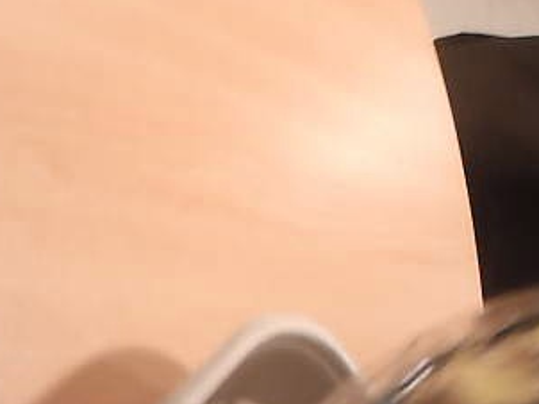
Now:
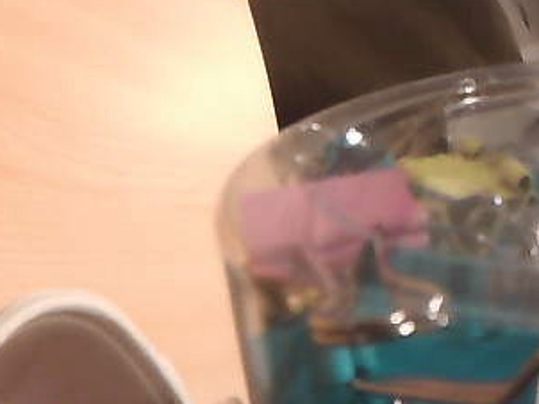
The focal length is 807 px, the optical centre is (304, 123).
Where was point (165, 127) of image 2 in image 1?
[360, 171]
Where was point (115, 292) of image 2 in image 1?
[317, 327]
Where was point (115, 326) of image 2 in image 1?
[332, 356]
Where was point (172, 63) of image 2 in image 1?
[366, 109]
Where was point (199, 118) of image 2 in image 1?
[390, 163]
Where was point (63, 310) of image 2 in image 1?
[288, 337]
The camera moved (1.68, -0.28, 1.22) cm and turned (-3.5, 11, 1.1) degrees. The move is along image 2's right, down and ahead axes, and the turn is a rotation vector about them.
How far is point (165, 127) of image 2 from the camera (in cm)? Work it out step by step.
In image 1: (360, 171)
Lens distortion: small
Without the rotation = (360, 171) rotated by (3.5, -11, -1.1) degrees = (205, 122)
Shift in x = 205 - 165 = 40 px
Pixels from centre = 205 - 304 = -99 px
Depth = (focal length * move right - pixels from centre * move ahead) / shift = (807 * 1.68 - (-99) * 1.22) / 40 = (1355.76 - (-120.78)) / 40 = 1476.54 / 40 = 36.9 cm
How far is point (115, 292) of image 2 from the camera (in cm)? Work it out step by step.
In image 1: (317, 327)
Lens distortion: small
Without the rotation = (317, 327) rotated by (3.5, -11, -1.1) degrees = (165, 279)
Shift in x = 165 - 115 = 50 px
Pixels from centre = 165 - 304 = -139 px
Depth = (focal length * move right - pixels from centre * move ahead) / shift = (807 * 1.68 - (-139) * 1.22) / 50 = (1355.76 - (-169.58)) / 50 = 1525.34 / 50 = 30.5 cm
